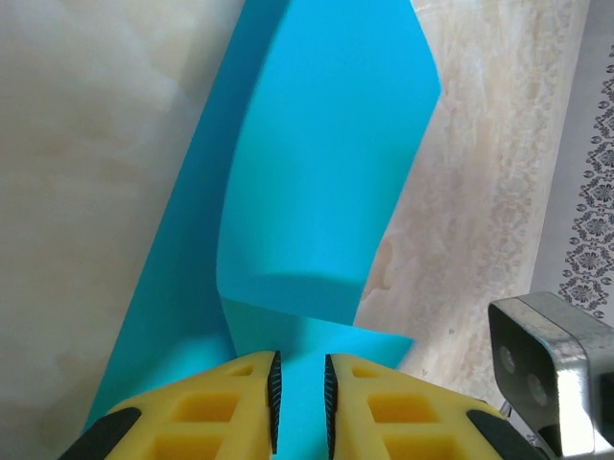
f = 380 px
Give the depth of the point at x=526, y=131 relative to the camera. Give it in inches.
~15.2 inches
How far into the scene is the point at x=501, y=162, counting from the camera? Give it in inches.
~12.8 inches
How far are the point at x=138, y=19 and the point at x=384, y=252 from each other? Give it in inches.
~5.4 inches
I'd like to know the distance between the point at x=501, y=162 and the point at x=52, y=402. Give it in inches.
~13.8 inches
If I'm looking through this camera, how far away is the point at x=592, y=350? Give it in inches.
~4.2 inches
